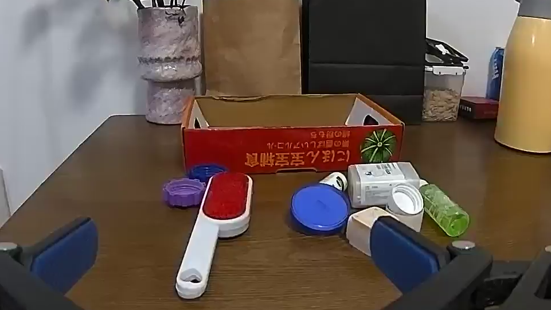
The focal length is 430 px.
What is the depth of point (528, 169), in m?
0.587
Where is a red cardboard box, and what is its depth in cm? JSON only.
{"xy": [295, 148], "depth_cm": 60.2}
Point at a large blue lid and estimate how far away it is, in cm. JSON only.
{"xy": [319, 208], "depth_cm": 45.0}
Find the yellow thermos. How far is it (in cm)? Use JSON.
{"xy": [533, 70], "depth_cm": 62.9}
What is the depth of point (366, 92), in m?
0.846
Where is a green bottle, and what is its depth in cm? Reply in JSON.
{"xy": [444, 209], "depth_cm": 42.8}
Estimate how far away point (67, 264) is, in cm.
11.3
